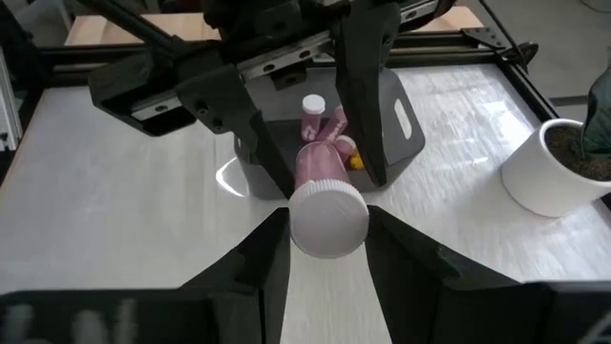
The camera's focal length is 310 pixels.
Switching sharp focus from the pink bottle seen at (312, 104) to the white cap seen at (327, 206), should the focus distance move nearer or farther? nearer
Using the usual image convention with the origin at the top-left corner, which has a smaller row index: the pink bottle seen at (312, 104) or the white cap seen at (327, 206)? the pink bottle
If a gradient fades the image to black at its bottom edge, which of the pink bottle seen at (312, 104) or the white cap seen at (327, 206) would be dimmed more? the white cap
